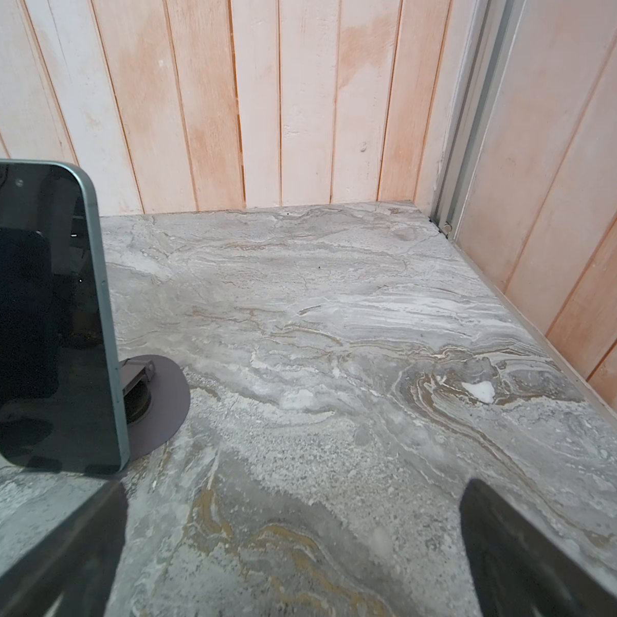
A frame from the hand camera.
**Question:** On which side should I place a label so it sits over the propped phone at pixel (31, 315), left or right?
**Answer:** Left

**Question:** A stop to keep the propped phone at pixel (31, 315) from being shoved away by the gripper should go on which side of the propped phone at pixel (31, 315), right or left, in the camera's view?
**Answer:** Left

